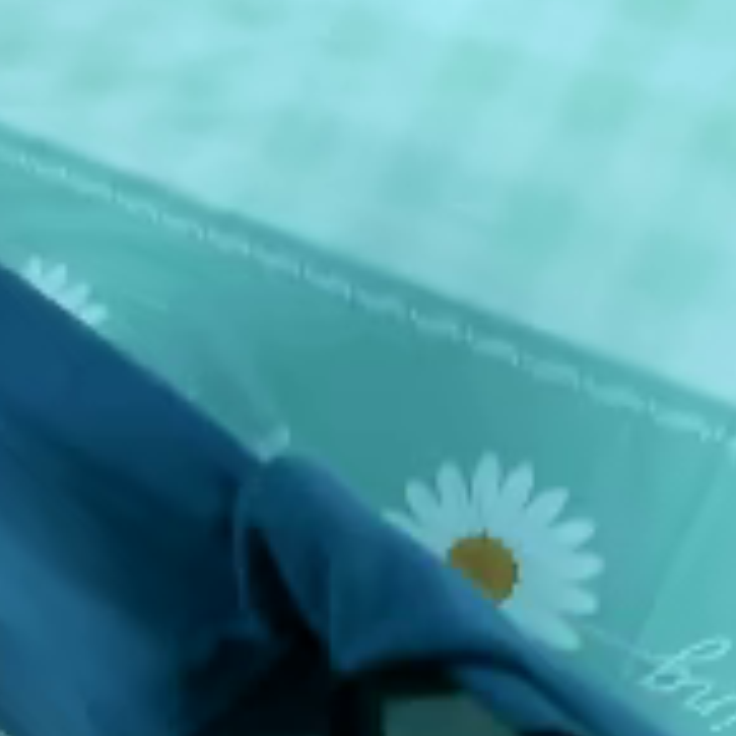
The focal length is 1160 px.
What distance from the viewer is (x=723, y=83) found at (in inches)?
25.70

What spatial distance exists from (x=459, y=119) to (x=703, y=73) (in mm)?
136

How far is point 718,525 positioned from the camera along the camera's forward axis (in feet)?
1.865

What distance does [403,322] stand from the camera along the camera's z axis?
647 mm

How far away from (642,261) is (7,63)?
0.440 metres

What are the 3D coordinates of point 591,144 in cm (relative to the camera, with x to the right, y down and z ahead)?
(12.4, -12.4, 66.0)

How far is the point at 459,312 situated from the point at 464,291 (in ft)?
0.045

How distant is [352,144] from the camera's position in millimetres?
696

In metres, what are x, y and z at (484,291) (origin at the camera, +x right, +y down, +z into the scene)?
(0.064, -0.042, 0.647)

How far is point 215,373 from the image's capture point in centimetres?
66.6

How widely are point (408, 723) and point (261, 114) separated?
60.5cm

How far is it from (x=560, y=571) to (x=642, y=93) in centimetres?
27.3

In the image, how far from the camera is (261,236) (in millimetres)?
688

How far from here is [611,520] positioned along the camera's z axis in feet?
1.908

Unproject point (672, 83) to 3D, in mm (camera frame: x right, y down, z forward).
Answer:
(169, -157, 660)

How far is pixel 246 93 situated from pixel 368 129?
0.085 metres

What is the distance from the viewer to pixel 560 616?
0.572 meters

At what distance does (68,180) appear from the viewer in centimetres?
73.8
